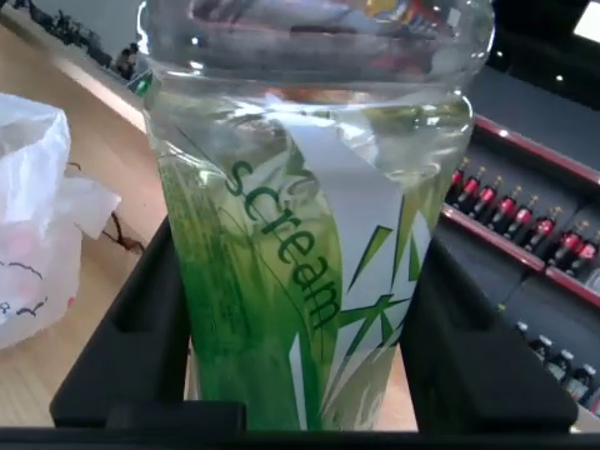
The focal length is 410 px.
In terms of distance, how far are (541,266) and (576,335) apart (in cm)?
32.7

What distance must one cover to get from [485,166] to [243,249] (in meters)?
2.305

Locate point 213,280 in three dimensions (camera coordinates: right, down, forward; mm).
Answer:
(-17, 11, 80)

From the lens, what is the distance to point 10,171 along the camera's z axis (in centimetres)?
32.7

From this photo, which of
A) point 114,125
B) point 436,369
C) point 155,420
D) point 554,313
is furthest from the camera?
point 554,313

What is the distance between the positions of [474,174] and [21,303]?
2202 millimetres

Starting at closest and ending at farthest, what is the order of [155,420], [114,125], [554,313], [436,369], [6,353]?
[155,420] < [436,369] < [6,353] < [114,125] < [554,313]

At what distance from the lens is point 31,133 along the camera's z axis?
376 millimetres

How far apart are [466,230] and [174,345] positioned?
2.072 m

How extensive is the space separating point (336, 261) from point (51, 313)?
32.2 centimetres

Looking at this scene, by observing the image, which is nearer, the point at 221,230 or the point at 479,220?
the point at 221,230

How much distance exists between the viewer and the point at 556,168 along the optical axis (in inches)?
81.02

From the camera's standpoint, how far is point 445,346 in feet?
0.262

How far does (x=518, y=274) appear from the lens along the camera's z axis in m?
1.906

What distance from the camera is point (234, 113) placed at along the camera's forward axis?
0.069 meters

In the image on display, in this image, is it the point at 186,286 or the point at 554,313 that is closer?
the point at 186,286

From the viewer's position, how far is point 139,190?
0.641 meters

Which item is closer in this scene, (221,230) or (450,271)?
(221,230)

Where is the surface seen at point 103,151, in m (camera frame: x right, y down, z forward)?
(-0.338, -0.126, 0.673)

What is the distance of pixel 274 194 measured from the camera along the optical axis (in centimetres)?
7.0

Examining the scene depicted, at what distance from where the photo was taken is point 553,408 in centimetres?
6.8

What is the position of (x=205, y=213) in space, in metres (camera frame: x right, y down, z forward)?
(-0.017, -0.002, 0.074)

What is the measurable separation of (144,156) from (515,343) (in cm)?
64.2
